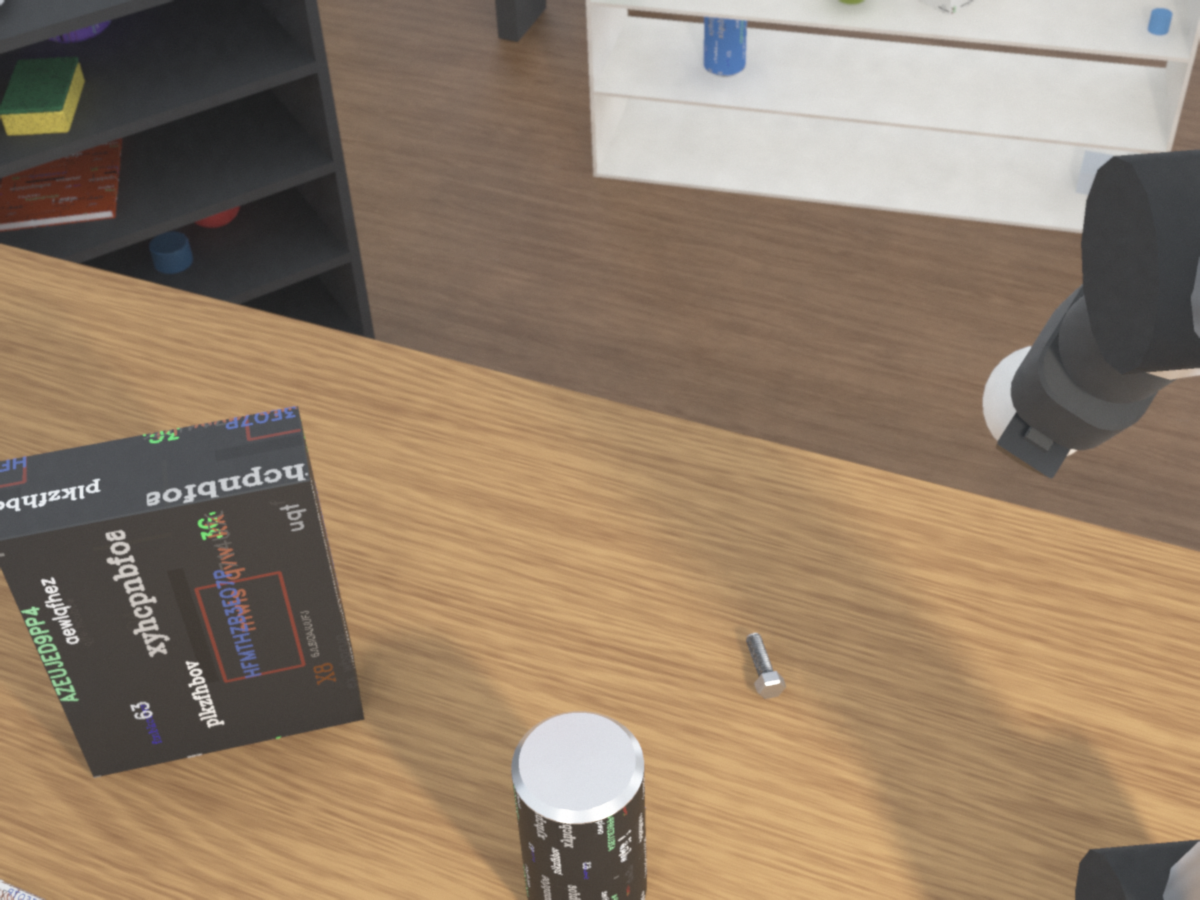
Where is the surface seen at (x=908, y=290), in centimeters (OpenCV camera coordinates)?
(45.5, -23.5, 240.2)

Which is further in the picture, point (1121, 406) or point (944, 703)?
point (944, 703)

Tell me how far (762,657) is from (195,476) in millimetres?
358

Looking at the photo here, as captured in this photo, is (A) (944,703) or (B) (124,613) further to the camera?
(A) (944,703)

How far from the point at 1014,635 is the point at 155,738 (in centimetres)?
52.0

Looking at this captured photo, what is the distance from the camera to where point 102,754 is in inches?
37.03

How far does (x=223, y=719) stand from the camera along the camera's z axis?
94.5 centimetres

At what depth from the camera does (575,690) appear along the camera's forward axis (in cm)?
98.8

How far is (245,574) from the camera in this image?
2.845ft

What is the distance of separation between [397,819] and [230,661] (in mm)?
131

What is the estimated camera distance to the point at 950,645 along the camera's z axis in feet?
3.289

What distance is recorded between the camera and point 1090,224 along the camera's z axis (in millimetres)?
712

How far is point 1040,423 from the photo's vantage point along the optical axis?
85.3 centimetres

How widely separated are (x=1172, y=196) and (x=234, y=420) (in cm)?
48.2

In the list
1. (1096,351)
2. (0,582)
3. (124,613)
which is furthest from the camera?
(0,582)

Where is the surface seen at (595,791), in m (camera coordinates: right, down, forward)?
(-0.002, 0.166, 0.793)

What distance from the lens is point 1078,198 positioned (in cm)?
253.7
